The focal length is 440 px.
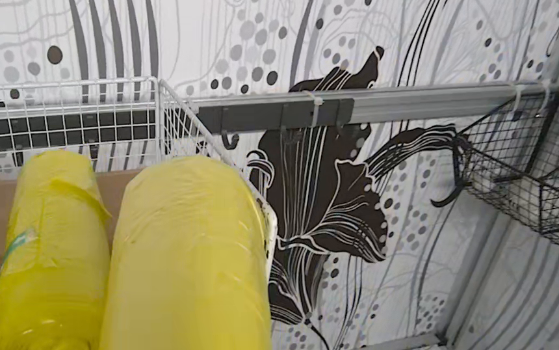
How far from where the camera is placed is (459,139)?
67.2 centimetres

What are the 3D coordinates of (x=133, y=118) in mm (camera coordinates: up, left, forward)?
(57, 158, 457)

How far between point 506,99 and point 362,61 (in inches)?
8.25

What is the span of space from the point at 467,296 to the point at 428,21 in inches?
18.67

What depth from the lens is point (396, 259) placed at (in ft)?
2.47

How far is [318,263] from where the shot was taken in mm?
690

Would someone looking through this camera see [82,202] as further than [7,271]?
Yes

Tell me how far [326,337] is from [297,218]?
24.4cm

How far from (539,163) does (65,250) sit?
2.208ft

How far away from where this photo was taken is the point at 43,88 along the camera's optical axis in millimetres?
403

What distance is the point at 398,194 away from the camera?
27.24 inches

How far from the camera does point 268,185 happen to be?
1.933ft

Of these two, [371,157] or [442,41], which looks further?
[371,157]

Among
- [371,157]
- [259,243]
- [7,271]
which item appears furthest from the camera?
[371,157]

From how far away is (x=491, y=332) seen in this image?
0.81 meters

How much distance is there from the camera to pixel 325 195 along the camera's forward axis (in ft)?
2.10

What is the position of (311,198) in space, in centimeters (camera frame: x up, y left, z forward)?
(-3.3, -3.7, 62.9)
